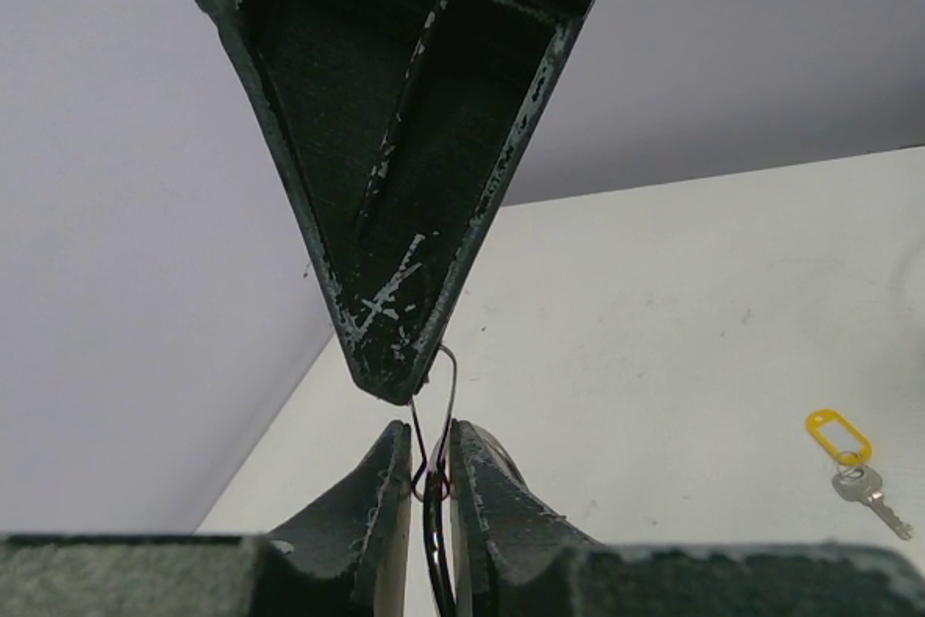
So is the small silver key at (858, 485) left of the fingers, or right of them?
right
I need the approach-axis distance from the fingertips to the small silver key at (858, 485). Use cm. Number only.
10.4
